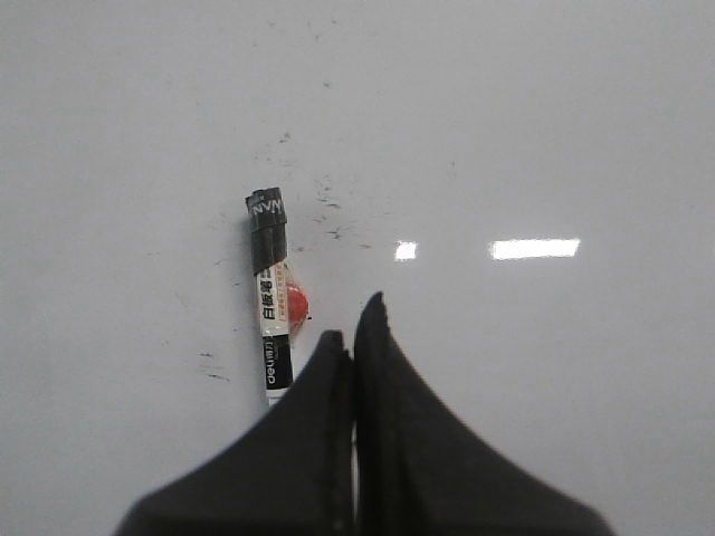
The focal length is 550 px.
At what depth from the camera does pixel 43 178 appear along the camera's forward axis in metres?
0.33

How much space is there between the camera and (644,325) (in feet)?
1.05

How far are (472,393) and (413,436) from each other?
0.850 feet

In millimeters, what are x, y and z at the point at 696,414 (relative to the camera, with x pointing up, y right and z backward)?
(-99, 194, -317)

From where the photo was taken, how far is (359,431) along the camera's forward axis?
0.334 feet

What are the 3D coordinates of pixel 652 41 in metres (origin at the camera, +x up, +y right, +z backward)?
(0.120, 0.176, -0.330)

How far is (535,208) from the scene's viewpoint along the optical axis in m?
0.33

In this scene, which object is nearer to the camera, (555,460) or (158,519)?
(158,519)

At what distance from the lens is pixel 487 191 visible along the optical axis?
0.33 metres

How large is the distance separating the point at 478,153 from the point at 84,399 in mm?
271

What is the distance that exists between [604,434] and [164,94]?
1.070 ft

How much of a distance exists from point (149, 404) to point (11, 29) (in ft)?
0.79

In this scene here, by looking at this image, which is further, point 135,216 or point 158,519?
point 135,216

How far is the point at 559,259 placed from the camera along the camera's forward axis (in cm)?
32.3

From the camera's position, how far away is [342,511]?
2.39 inches

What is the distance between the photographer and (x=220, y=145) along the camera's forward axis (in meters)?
0.33

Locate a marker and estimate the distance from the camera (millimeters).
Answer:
(270,296), 295 millimeters
